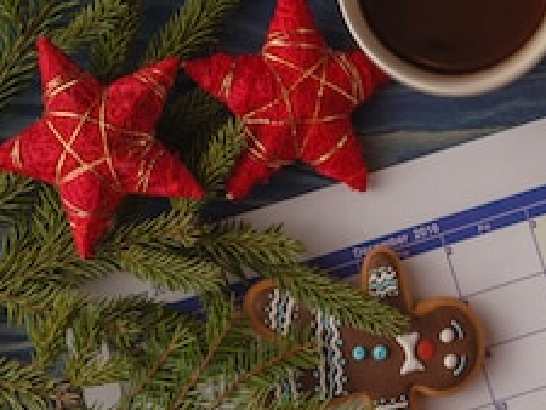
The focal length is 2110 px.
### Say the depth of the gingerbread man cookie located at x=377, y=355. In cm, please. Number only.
91.3

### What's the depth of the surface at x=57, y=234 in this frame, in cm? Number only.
88.3

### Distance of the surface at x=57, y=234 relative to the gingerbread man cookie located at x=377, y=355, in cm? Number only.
14.4

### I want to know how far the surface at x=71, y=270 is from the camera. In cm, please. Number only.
88.7

